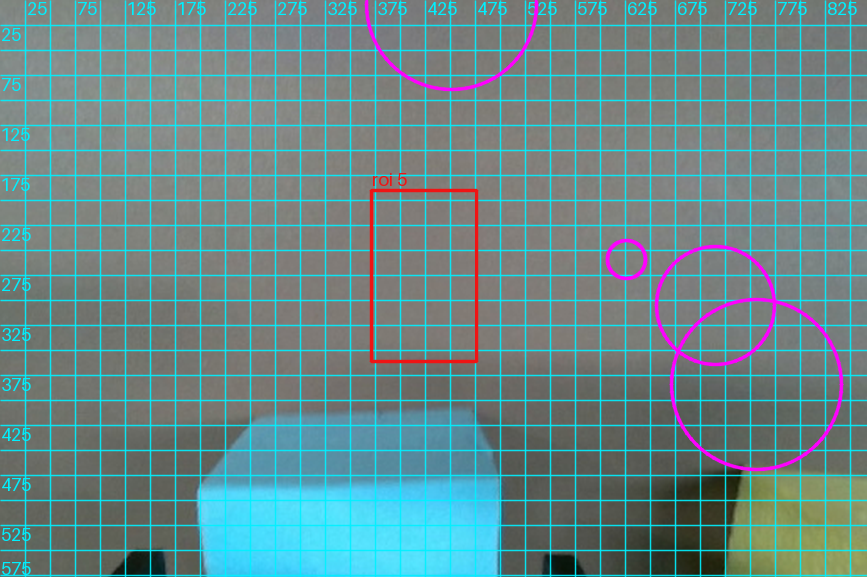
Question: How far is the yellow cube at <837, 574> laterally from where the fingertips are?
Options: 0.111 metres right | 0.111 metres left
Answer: 0.111 metres right

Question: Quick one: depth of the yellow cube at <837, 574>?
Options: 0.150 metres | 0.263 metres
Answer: 0.150 metres

